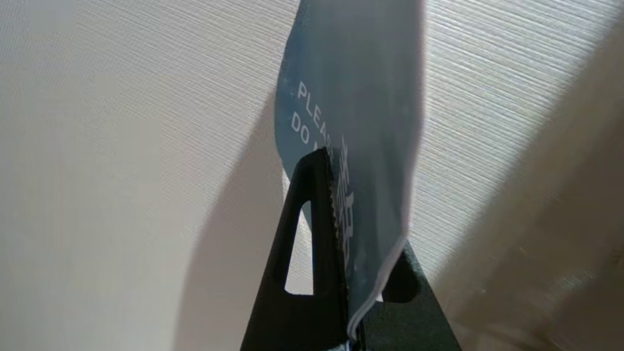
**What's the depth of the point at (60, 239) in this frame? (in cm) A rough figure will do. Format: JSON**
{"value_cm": 24}

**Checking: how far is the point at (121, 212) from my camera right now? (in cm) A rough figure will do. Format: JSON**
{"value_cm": 21}

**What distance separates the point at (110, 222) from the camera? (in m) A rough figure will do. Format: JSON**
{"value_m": 0.21}

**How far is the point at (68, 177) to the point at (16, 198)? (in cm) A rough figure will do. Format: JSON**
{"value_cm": 5}

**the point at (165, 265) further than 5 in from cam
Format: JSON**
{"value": true}

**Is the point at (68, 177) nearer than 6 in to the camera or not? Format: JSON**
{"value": false}

